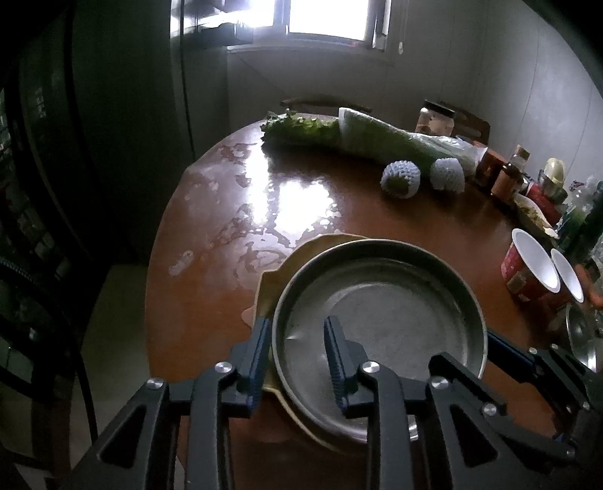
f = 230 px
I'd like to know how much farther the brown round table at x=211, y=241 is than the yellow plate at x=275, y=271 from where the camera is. Roughly 66 millimeters.
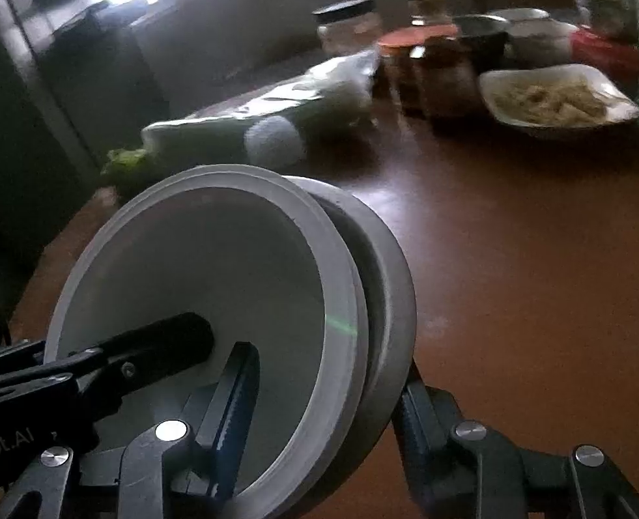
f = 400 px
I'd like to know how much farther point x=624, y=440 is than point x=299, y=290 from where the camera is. Roughly 23 millimeters.
